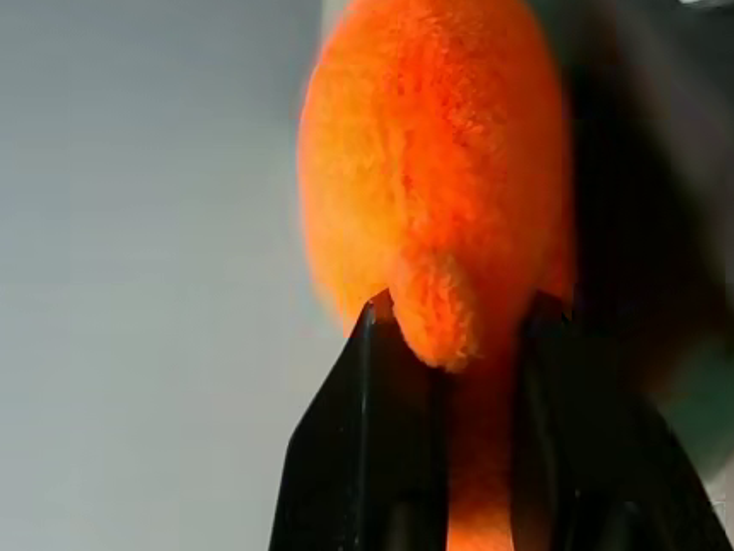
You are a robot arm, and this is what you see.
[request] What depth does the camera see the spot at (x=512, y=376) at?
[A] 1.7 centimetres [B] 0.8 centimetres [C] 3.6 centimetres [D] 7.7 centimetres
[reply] [D] 7.7 centimetres
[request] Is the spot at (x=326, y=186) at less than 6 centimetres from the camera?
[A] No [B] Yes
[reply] [A] No
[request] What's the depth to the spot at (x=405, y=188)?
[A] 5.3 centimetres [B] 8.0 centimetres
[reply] [B] 8.0 centimetres
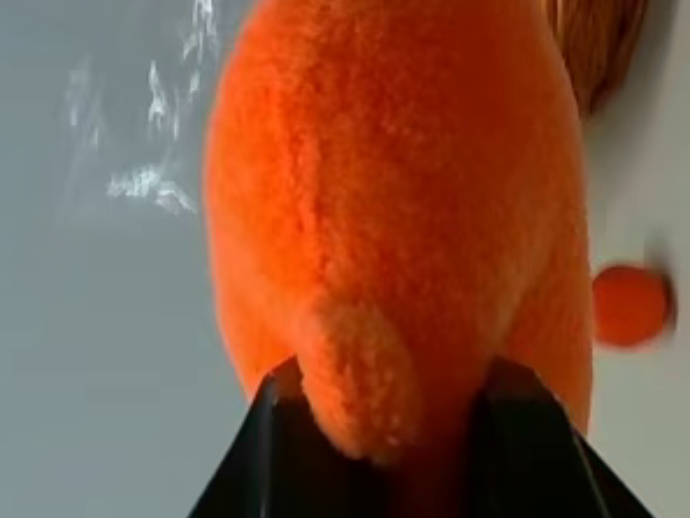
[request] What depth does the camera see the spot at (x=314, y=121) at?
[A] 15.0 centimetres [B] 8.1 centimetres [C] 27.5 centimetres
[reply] [B] 8.1 centimetres
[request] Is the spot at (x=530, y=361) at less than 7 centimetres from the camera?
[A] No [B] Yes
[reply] [A] No
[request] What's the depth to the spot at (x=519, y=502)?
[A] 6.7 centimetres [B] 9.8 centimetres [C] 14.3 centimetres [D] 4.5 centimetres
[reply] [A] 6.7 centimetres
